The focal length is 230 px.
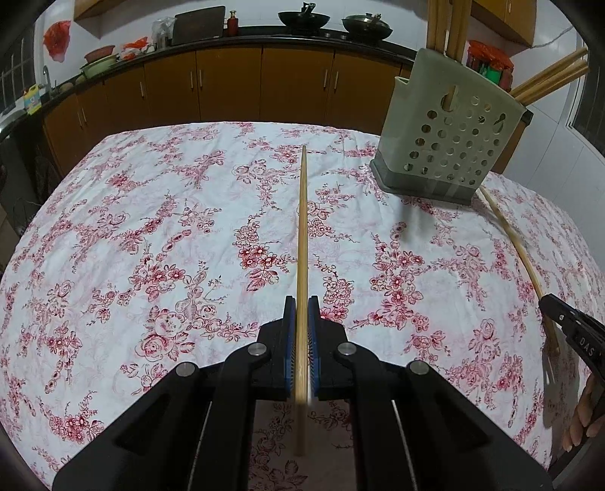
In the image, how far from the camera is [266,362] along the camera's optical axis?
2.86 inches

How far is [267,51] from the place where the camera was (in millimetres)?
885

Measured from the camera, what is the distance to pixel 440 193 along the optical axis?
0.211m

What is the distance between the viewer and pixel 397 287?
0.144m

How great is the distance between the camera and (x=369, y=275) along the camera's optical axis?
0.486ft

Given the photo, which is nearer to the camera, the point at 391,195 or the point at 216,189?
the point at 216,189

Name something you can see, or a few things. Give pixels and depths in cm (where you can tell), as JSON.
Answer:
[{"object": "grey-green perforated plastic utensil holder", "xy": [450, 147], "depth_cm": 16.8}, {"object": "long pale bamboo chopstick", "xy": [303, 227]}]

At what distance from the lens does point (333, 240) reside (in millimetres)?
164

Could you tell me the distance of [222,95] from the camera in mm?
1067

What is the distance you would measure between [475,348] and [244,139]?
303 mm

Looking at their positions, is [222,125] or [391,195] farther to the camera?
[222,125]

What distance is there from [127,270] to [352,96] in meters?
1.334

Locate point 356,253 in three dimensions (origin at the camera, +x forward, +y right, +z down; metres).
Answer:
(0.159, 0.038, 0.006)

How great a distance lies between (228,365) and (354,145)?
0.270 m

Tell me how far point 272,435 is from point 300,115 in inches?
54.36

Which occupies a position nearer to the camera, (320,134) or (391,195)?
(391,195)

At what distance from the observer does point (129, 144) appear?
0.243 m

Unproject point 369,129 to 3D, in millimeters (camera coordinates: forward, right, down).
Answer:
(1233, 405, -693)
